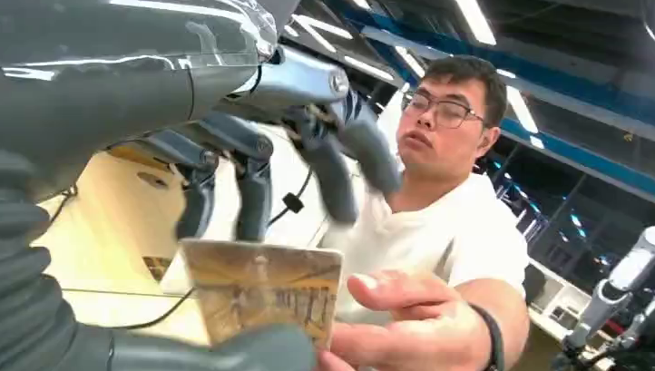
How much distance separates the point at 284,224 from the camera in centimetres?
53.3

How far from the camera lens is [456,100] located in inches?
23.37

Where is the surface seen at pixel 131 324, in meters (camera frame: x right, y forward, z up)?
(-0.198, 0.378, -0.139)

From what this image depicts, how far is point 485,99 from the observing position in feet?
1.969

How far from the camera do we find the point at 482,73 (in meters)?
0.595

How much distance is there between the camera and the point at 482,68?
0.598 meters

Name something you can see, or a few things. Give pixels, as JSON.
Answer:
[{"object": "tan printed card", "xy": [264, 288]}]

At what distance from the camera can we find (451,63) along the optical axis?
608 mm

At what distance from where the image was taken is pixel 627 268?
155.8 cm

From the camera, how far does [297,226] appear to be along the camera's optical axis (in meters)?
0.549
